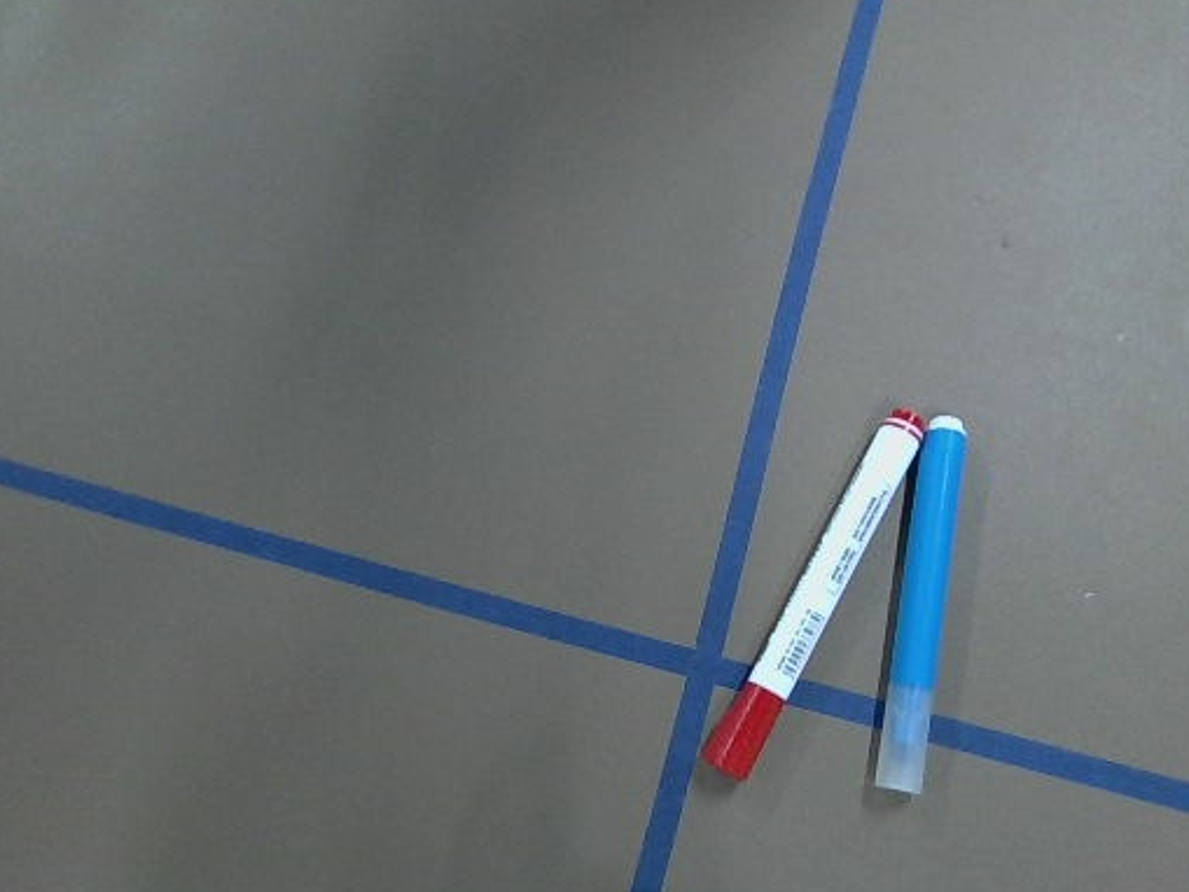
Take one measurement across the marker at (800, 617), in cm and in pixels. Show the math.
True size: about 14.2 cm
Opposite edges: (722, 768), (908, 412)
Apparent size = sqrt((908 - 722)^2 + (768 - 412)^2) = 402 px
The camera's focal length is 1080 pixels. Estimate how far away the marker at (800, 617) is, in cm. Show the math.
Depth = focal length * true size / apparent size = 1080 * 14.2 / 402 = 38.1 cm
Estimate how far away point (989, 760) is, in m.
0.368
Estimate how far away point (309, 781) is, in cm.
37.7
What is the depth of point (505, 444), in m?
0.404
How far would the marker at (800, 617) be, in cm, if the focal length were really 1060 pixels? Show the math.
Depth = focal length * true size / apparent size = 1060 * 14.2 / 402 = 37.4 cm
